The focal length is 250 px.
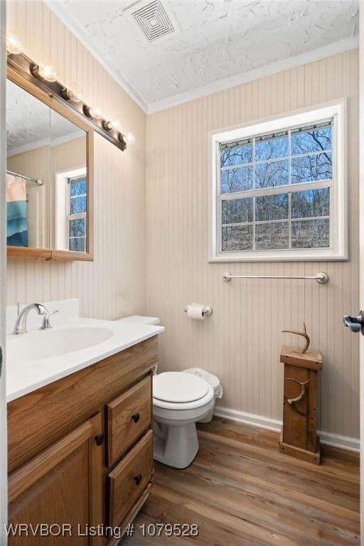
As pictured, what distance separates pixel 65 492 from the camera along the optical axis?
2.48ft

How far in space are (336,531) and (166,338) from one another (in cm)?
144

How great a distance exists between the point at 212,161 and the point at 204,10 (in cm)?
83

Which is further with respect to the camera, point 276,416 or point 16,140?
point 276,416

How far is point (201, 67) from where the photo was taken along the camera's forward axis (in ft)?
5.90

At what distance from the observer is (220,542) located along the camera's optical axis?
1.07 meters

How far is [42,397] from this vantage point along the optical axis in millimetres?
683

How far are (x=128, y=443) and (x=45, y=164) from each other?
135 cm

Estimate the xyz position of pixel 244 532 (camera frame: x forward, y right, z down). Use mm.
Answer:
(1104, 271, 1132)

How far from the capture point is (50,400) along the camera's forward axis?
27.8 inches

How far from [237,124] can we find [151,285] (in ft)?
4.71

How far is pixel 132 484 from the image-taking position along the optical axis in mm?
1050

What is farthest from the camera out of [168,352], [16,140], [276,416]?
[168,352]

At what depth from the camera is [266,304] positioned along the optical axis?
5.99 feet

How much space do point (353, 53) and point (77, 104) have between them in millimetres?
1717

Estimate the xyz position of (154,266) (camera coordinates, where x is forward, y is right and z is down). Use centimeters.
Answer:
(221, -24, -6)

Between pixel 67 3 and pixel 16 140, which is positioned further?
pixel 67 3

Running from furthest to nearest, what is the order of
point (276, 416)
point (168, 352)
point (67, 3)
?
point (168, 352) → point (276, 416) → point (67, 3)

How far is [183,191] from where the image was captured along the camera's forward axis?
2086mm

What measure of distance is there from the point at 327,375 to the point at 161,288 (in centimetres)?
135

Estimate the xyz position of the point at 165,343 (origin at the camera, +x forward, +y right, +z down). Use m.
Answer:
(2.16, -0.14, 0.60)

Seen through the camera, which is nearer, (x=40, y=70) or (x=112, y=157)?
(x=40, y=70)

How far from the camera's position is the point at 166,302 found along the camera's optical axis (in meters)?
2.15
